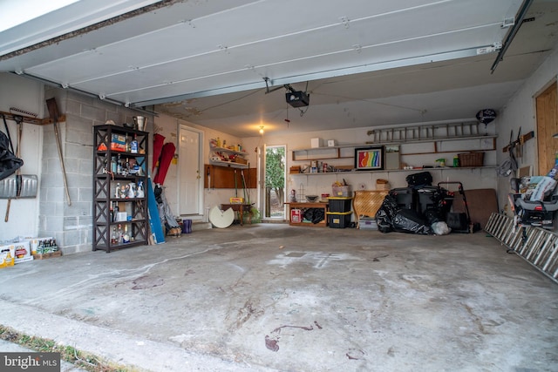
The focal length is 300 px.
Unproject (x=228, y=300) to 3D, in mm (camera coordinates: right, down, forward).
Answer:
(-410, 941, 2445)

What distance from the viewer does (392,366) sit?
1.51 meters

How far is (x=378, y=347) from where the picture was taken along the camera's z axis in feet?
5.58

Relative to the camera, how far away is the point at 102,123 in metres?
4.99

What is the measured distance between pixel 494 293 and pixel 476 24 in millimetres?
2422

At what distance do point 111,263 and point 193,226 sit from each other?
3430 millimetres

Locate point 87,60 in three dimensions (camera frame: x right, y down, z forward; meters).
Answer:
(-2.20, -1.45, 3.44)

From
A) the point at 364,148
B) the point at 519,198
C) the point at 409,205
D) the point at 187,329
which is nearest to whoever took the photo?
the point at 187,329

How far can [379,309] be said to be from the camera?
2.24 metres

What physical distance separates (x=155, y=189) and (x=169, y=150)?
96 centimetres

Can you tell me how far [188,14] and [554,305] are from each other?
3697 millimetres

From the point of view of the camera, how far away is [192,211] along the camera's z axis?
293 inches

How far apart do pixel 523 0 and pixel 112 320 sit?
3.95 metres

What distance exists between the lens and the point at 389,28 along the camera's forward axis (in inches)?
109

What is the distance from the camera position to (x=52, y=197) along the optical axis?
14.5 ft

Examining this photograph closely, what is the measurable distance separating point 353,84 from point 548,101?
2.83m

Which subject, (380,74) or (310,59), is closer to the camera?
(310,59)

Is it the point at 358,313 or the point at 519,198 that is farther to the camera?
the point at 519,198

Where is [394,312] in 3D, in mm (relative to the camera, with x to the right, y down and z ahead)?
(848, 927, 2193)

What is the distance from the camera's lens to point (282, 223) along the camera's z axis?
29.2 ft

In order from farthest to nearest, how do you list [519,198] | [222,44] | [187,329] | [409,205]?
1. [409,205]
2. [519,198]
3. [222,44]
4. [187,329]

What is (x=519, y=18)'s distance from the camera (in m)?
2.64

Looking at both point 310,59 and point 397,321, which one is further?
point 310,59
